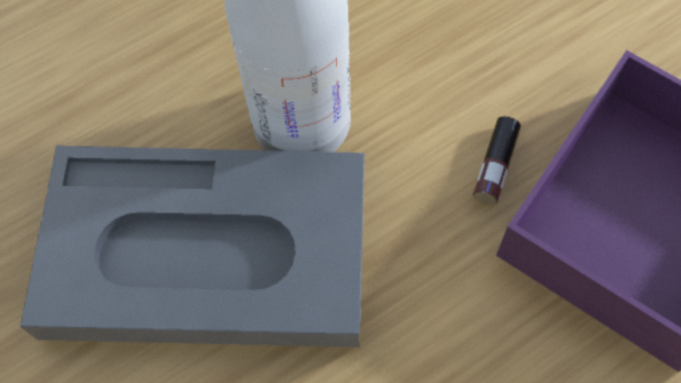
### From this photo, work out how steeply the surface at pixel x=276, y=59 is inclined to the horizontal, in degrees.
90°

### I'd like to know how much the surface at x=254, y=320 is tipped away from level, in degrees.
0°

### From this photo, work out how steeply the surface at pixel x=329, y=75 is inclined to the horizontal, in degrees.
90°

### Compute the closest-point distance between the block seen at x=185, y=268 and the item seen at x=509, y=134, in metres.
0.06 meters

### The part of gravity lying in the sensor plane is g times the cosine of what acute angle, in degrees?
66°

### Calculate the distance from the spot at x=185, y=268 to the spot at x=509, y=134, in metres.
0.19 meters

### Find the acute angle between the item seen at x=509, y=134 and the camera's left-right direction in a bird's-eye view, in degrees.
70°

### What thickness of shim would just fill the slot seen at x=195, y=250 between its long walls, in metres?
0.04 meters

